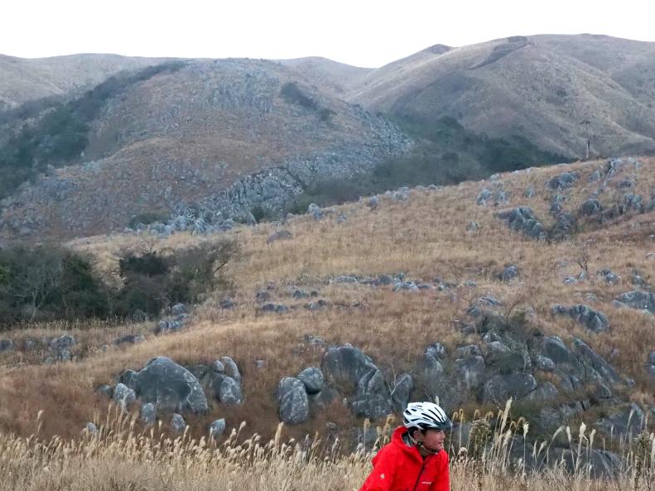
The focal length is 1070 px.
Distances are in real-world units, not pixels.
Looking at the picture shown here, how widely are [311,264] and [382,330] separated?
1685cm

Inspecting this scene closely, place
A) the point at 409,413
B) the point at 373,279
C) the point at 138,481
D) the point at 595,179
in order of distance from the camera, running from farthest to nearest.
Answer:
the point at 595,179 > the point at 373,279 > the point at 138,481 > the point at 409,413

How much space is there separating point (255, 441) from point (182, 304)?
1025 inches

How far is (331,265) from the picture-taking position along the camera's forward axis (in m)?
45.3

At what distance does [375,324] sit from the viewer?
30382 millimetres

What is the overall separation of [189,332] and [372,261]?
15.8 metres

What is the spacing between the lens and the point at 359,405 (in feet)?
85.8

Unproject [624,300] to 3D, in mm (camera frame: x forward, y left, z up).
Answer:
(32693, -9149, -1706)

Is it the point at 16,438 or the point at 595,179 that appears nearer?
the point at 16,438

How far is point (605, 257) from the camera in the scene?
1696 inches

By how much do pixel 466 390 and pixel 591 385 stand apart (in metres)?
3.15

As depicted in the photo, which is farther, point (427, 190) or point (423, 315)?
point (427, 190)

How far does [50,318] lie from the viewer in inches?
1519

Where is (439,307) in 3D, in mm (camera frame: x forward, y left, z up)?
(32274, -3387, -1874)

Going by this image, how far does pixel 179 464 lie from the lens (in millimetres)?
12226

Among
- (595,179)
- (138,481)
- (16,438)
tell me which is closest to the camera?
(138,481)

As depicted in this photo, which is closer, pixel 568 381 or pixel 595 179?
pixel 568 381

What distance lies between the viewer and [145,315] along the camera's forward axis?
38541 millimetres

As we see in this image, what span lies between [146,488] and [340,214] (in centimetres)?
4675

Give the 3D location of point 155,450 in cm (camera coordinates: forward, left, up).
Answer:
(1381, 220, -262)

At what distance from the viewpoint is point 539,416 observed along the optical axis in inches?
955

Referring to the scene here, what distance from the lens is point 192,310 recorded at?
36.7 metres

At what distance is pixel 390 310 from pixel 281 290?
7.65m
